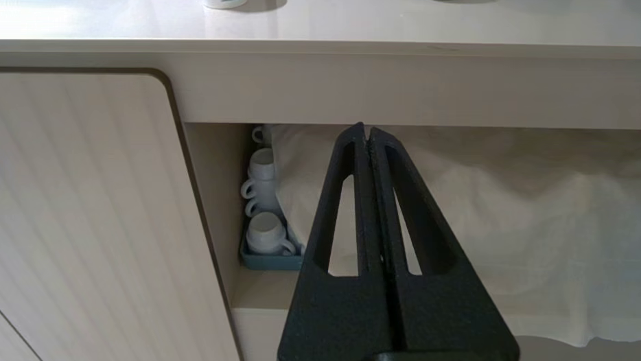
please estimate depth for point column 436, row 184
Answer: Its depth is about 28.7 in.
Let me check the distance from point column 131, row 347 to point column 528, row 241.
Answer: The distance is about 29.2 in.
How far away does point column 169, row 117 sit from the point where this was shot?
Answer: 19.8 in.
How much is the distance from point column 510, row 272 to point column 46, row 227?
Answer: About 28.7 in, straight-line.
How far does point column 528, row 241 lie from the point of view of this shot?
Answer: Around 29.0 in.
What's the as-the-crow-flies distance from point column 300, row 34 to point column 436, row 184?
Answer: Close to 14.9 in.
Looking at this photo, is point column 300, row 34 farther from the camera than point column 131, row 347?
Answer: no
Out of point column 510, row 272 and point column 46, row 227, which is closer in?
Answer: Going with point column 46, row 227.
